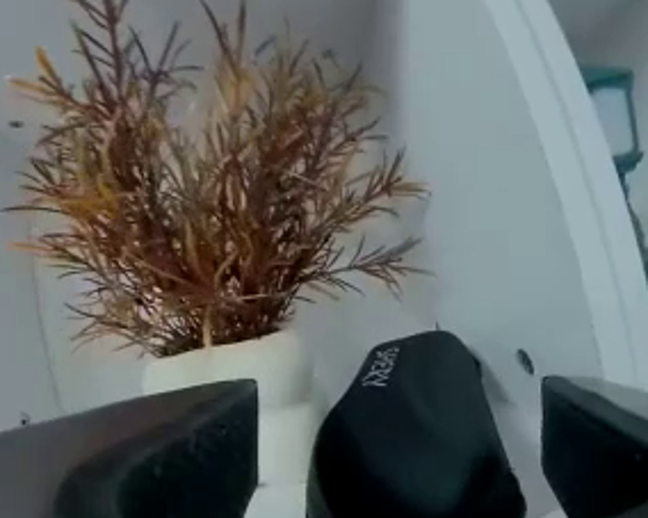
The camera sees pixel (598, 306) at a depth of 0.098 metres.
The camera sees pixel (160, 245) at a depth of 0.166 metres.
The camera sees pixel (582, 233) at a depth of 0.099 metres.
